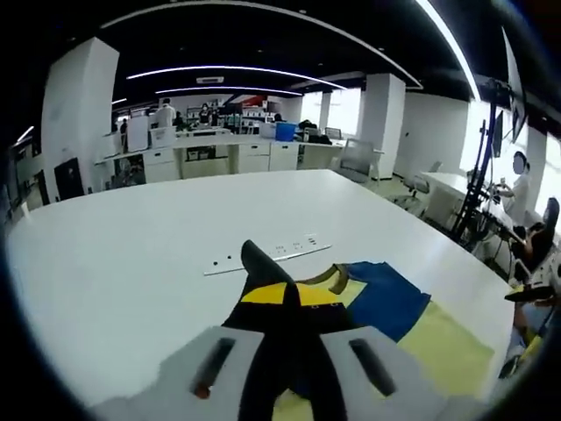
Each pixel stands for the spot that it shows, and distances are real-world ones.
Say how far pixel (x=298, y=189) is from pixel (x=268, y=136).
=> 2.10m.
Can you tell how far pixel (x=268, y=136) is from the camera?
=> 2.57m.
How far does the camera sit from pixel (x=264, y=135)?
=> 2.62m.
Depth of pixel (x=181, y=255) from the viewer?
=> 0.35m.
